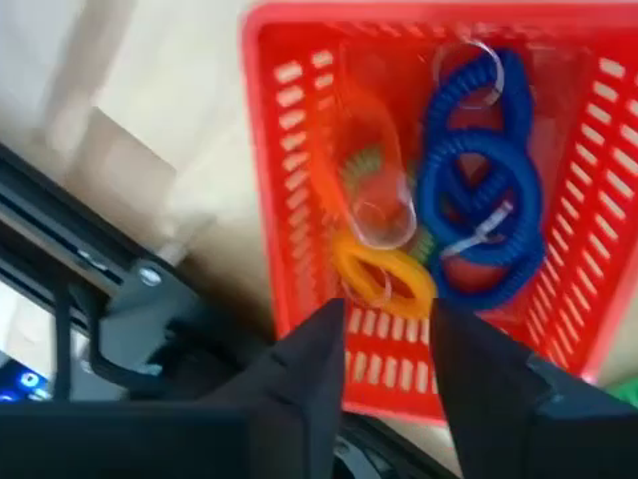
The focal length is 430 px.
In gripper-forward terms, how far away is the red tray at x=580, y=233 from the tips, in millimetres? 44 mm or so.
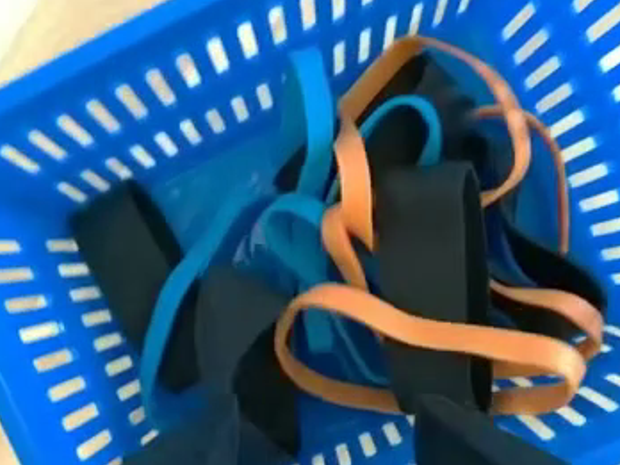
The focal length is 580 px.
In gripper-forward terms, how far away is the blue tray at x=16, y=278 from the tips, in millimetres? 29 mm or so.
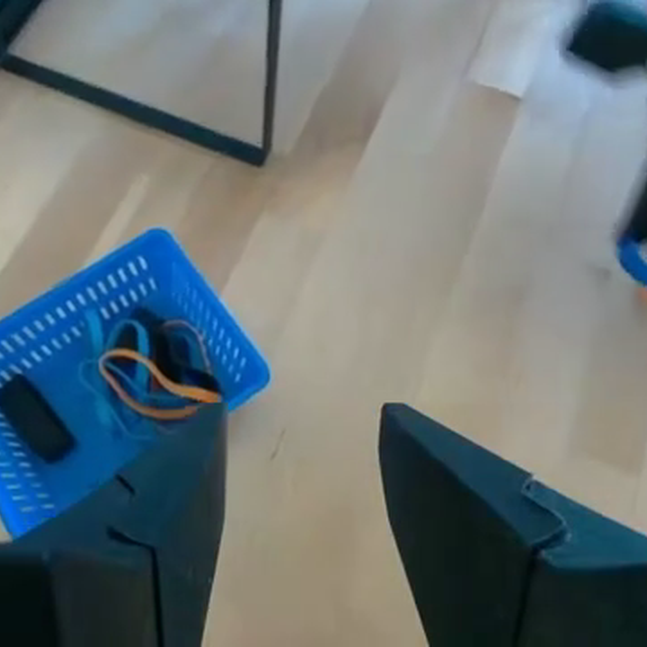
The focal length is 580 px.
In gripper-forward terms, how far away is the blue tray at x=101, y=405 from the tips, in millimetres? 206 mm or so.
